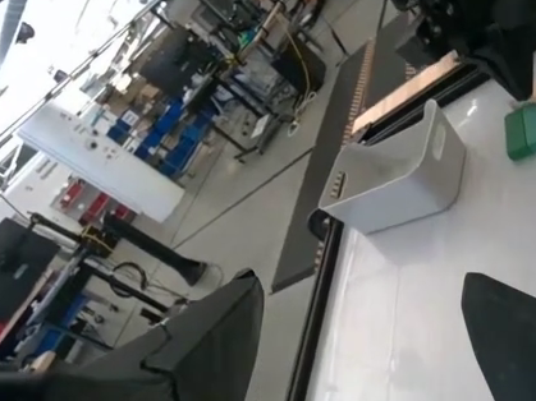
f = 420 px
You're trying to reach the green block at pixel (518, 150). Move left or right?
right
how far do I still have to push forward to be even with the green block at pixel (518, 150)
Roughly is fine.
37 centimeters
